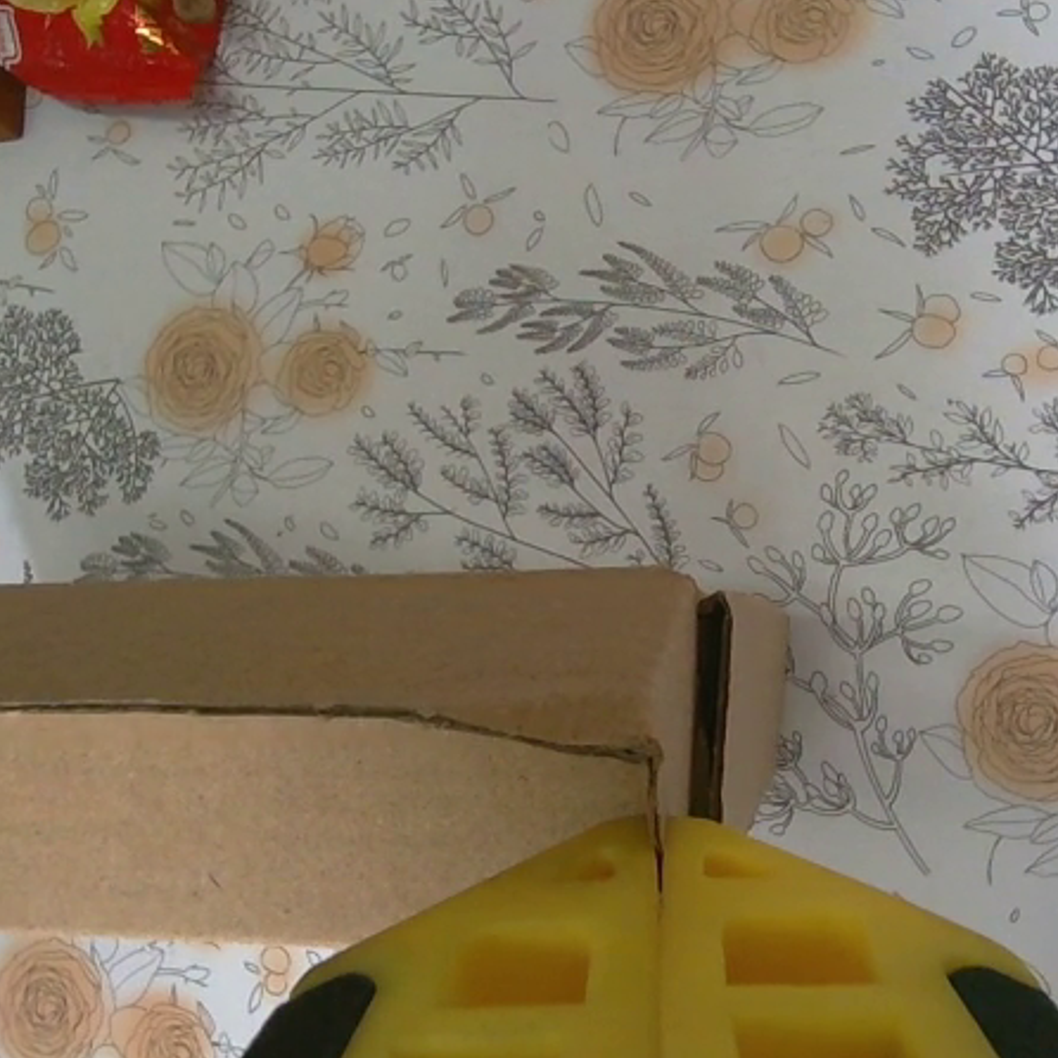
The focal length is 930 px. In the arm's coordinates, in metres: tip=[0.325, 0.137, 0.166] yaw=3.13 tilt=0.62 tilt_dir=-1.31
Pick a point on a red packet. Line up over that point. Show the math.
Red packet: at (84, 24)
Spot straight below the gripper: (762, 747)
Error right in the image ~ -0.197 m
Error up in the image ~ 0.215 m
Image right, in the arm's axes = (cos(yaw), sin(yaw)) = (cos(3.13), sin(3.13)) = (-1.000, 0.012)
Image up, in the arm's axes = (-sin(yaw), cos(yaw)) = (-0.012, -1.000)
Move = error right * image right + error up * image up = -0.197 * (-1.000, 0.012) + 0.215 * (-0.012, -1.000) = (0.194, -0.217) m
New position = tip + move = (0.325, 0.137) + (0.194, -0.217) = (0.519, -0.080) m
Length of the move = sqrt(0.194**2 + (-0.217)**2) = 0.291 m
Lined up before moving (within 0.02 m)? 0.291 >= 0.02, so no
